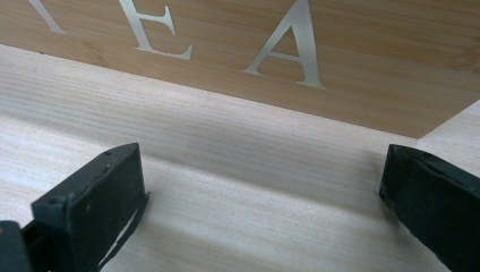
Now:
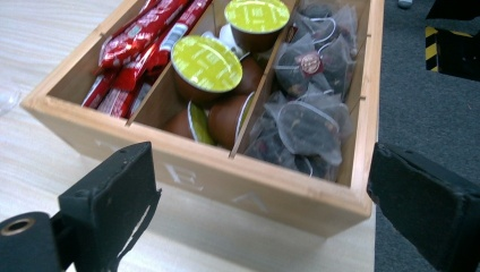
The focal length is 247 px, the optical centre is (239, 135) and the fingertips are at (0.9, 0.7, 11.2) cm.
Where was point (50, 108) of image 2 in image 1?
out of view
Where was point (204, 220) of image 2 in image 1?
[197, 121]
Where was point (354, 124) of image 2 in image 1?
out of view
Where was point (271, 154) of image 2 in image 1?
out of view
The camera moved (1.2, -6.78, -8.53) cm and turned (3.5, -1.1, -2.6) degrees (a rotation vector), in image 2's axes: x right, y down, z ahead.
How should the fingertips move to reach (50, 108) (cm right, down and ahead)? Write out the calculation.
In image 1: out of view, so can't triangulate
Estimated depth: about 16.2 cm
Right of the camera: about -12.6 cm
Down from the camera: about -1.8 cm
From the fingertips = (right, down, depth) - fingertips = (-12.6, -1.8, 16.2) - (0.9, 0.7, 11.2) = (-13.5, -2.5, 5.0) cm
Would the fingertips close on that exact spot? no
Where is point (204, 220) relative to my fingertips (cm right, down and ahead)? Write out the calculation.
In image 1: (197, 121)
Lens distortion: small
Without the rotation = (197, 121) rotated by (-3.5, 1.1, 2.6) degrees = (202, 134)
Shift in y = 134 - 220 = -86 px
Pixels from centre = 134 - 135 = -1 px
Depth = (focal length * move down - pixels from centre * move ahead) / shift = (247 * (-6.78) - (-1) * (-8.53)) / (-86) = (-1674.66 - 8.53) / (-86) = -1683.19 / (-86) = 19.6 cm
Right of the camera = (x - centre x) * depth / focal length = (204 - 239) * 19.6 / 247 = -2.8 cm
Down from the camera = (y - centre y) * depth / focal length = (220 - 135) * 19.6 / 247 = 6.7 cm
From the fingertips = (right, down, depth) - fingertips = (-2.8, 6.7, 19.6) - (0.9, 0.7, 11.2) = (-3.7, 6.0, 8.4) cm
Would the fingertips close on that exact spot? no
